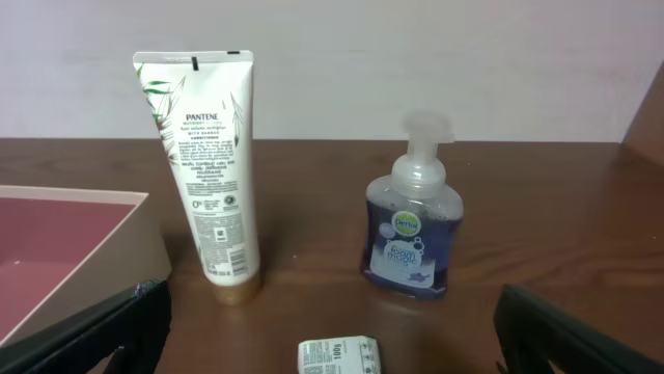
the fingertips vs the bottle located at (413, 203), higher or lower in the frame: lower
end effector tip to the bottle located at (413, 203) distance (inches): 7.4
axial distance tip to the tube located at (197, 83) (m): 0.154
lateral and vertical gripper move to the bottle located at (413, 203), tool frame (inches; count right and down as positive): (2.6, 2.1)
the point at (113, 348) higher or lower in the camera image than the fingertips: lower
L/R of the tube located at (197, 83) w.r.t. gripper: left
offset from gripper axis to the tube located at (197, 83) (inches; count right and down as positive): (-3.4, -1.6)
